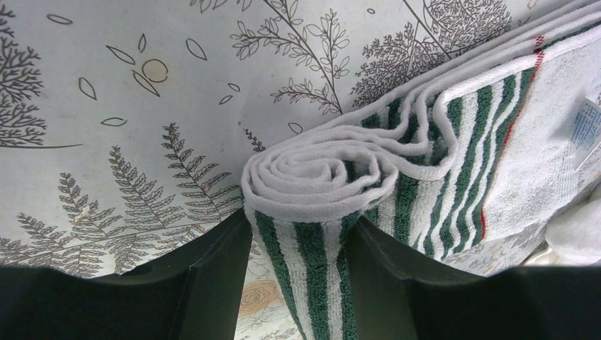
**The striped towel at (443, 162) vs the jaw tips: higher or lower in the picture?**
Higher.

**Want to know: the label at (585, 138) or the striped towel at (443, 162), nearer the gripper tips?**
The striped towel.

